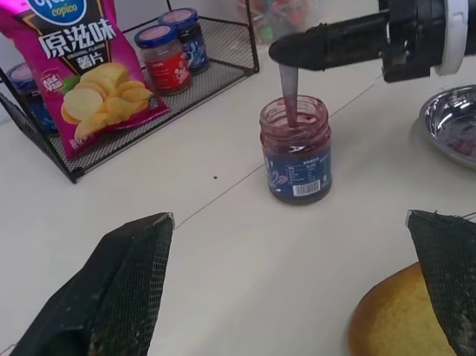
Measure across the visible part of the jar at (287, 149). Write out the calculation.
True size: about 5.4 cm
Endpoints: (263, 150), (330, 149)
Size in pixels = sqrt((330 - 263)^2 + (150 - 149)^2) = 67 px
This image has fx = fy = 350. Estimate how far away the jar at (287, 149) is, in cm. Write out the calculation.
Distance = focal length * true size / size in pixels = 350 * 5.4 / 67 = 28.2 cm
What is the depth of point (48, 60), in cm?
34.4
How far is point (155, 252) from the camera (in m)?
0.086
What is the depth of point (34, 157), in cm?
43.8
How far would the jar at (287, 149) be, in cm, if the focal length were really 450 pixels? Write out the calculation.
Distance = focal length * true size / size in pixels = 450 * 5.4 / 67 = 36.3 cm
